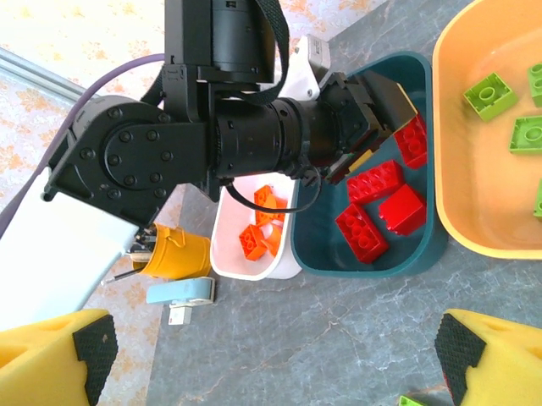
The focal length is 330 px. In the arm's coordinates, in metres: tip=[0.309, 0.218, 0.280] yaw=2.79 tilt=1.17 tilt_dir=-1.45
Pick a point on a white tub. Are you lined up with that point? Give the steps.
White tub: at (240, 259)
Going straight down, the gripper lands at: (532, 361)
Gap right in the picture ≈ -0.329 m
Gap up in the picture ≈ 0.155 m
Picture right, in the arm's axes = (cos(yaw), sin(yaw)) = (cos(2.79), sin(2.79)) = (-0.939, 0.344)
Picture up, in the arm's axes = (-sin(yaw), cos(yaw)) = (-0.344, -0.939)
Move = gap right · picture right + gap up · picture up = -0.329 · (-0.939, 0.344) + 0.155 · (-0.344, -0.939) = (0.256, -0.259) m
Target = tip + move = (0.309, 0.218) + (0.256, -0.259) = (0.565, -0.041) m
Length of the move = √(0.256² + (-0.259)²) = 0.364 m
Lined up (within 0.02 m)? 0.364 ≥ 0.02, so no
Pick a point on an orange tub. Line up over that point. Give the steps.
Orange tub: at (449, 127)
Going straight down, the gripper lands at: (532, 361)
Gap right in the picture ≈ 0.010 m, ignoring height (the point only appears left of the landing spot because of the viewpoint)
Gap up in the picture ≈ 0.190 m
Picture right, in the arm's axes = (cos(yaw), sin(yaw)) = (cos(2.79), sin(2.79)) = (-0.939, 0.344)
Picture up, in the arm's axes = (-sin(yaw), cos(yaw)) = (-0.344, -0.939)
Move = gap right · picture right + gap up · picture up = 0.010 · (-0.939, 0.344) + 0.190 · (-0.344, -0.939) = (-0.075, -0.175) m
Target = tip + move = (0.309, 0.218) + (-0.075, -0.175) = (0.234, 0.043) m
Length of the move = √((-0.075)² + (-0.175)²) = 0.190 m
Lined up before moving (within 0.02 m)? 0.190 ≥ 0.02, so no
